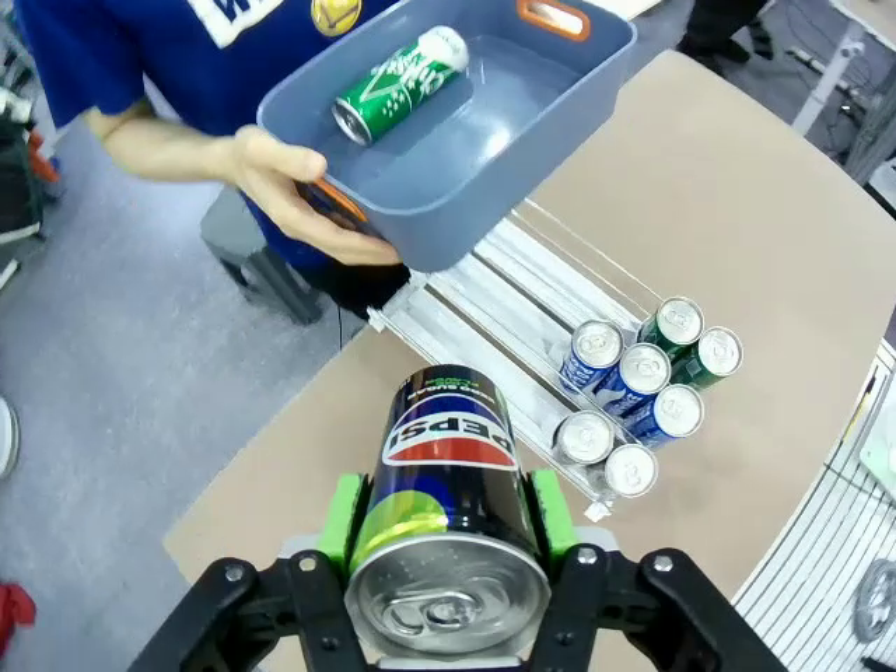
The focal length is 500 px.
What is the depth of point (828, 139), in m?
1.731
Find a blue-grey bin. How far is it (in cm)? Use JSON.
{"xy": [511, 84], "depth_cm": 44.9}
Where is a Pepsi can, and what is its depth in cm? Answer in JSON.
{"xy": [639, 377], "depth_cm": 46.5}
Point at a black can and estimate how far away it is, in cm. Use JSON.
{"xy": [450, 581], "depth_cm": 10.2}
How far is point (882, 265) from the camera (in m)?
0.617
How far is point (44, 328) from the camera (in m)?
1.722
